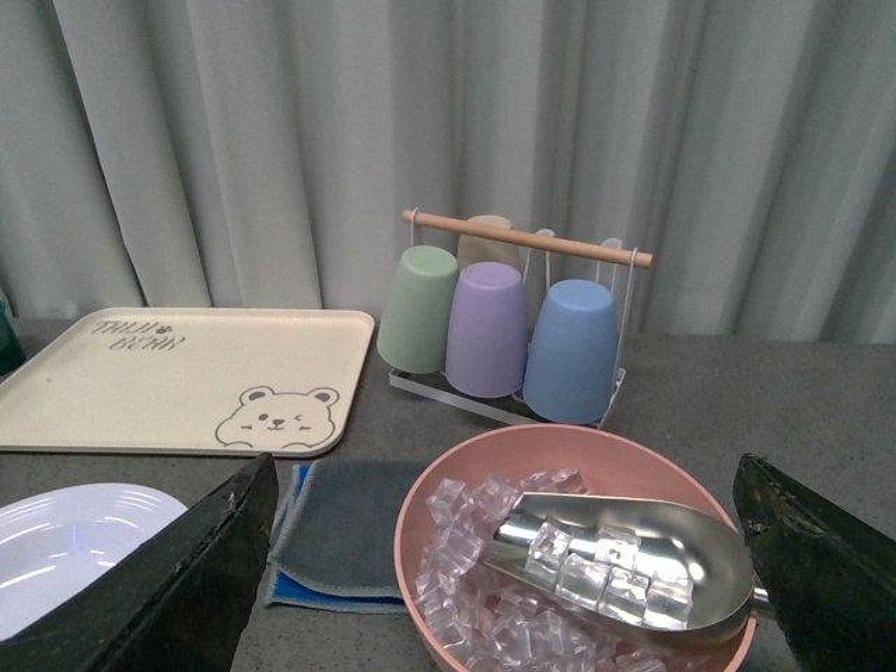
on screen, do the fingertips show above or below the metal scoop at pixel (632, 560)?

above

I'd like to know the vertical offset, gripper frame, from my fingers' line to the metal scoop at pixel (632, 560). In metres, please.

down 0.196 meters

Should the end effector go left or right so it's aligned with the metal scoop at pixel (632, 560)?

right

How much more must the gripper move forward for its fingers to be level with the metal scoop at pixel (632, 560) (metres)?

approximately 0.136 meters

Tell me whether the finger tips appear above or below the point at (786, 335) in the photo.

below

